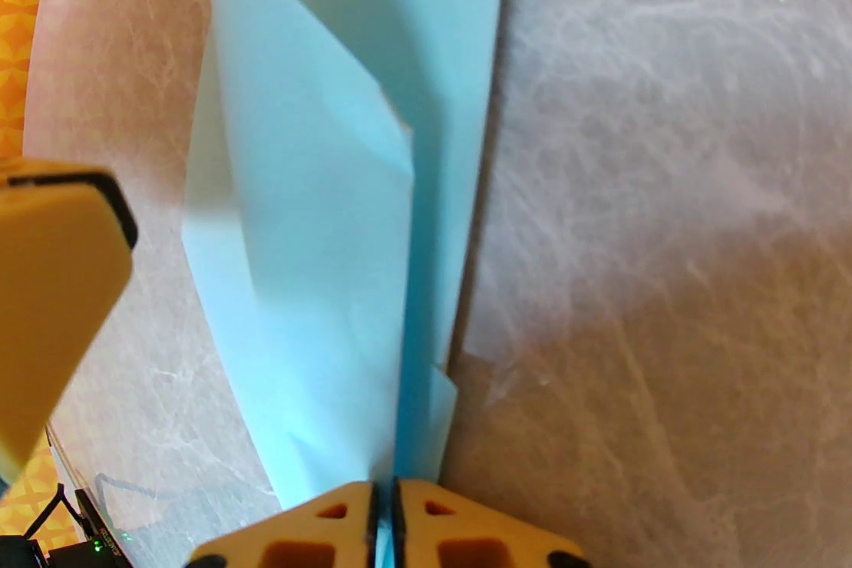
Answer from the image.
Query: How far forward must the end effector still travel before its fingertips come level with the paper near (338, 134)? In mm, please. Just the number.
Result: 30
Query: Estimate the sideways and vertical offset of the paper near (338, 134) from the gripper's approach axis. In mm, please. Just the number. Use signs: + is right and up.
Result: [-8, 57]
